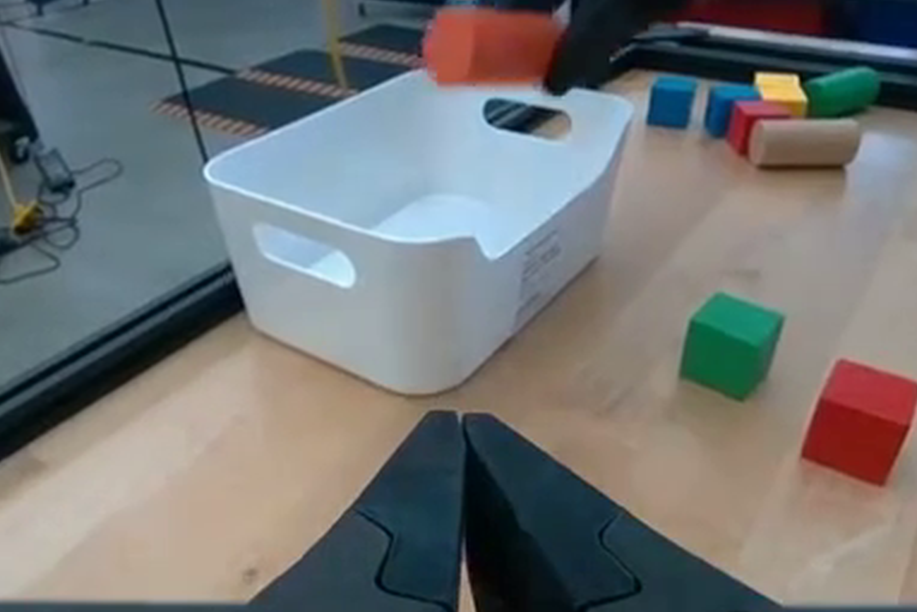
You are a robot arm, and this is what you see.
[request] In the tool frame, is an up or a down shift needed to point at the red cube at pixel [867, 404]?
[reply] Down.
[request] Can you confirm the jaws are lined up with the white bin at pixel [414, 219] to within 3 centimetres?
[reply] No.
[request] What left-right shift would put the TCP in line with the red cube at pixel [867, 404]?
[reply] Right by 16.4 centimetres.
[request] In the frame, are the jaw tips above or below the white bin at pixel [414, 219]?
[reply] Below.
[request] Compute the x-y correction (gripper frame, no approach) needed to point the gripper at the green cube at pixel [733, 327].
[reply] Right by 13.4 centimetres, down by 5.6 centimetres.
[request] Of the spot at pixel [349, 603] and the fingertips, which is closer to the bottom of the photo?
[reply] The spot at pixel [349, 603].
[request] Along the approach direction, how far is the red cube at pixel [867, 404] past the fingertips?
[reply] 15.7 centimetres.
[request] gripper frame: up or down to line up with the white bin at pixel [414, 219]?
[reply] Down.
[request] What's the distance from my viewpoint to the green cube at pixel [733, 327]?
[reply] 32.2 centimetres.
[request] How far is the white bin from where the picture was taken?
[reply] 47.1 centimetres.
